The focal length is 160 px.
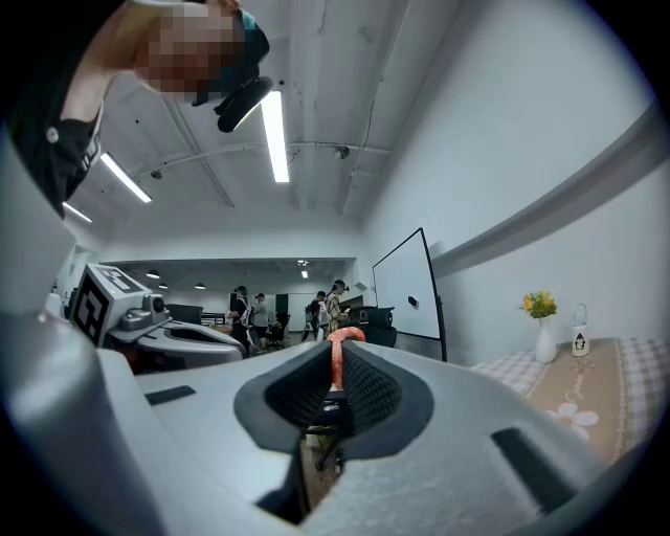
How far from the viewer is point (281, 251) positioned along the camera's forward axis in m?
2.984

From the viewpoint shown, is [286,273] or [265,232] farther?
[286,273]

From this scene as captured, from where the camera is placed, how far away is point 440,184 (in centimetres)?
111.5

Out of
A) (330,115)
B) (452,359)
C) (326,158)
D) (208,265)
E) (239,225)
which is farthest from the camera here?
(208,265)

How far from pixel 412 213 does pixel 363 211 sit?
5.472 feet

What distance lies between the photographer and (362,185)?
8.280 ft

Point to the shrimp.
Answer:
(338, 360)

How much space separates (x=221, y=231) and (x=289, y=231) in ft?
4.876

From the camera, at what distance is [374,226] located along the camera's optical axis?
103.97 inches

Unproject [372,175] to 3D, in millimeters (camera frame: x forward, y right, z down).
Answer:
(2197, 534, -1338)

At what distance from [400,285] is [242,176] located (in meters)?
3.037

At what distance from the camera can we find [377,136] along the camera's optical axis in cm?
164.0

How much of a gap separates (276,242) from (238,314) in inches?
65.58

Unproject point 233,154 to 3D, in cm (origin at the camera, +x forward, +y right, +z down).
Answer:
(187.7, -157.2, -166.2)

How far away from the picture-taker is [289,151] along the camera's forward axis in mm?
1868

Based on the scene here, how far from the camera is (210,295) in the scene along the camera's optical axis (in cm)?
474.7

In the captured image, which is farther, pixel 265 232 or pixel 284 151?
pixel 265 232

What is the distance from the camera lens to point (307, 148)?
181.2cm
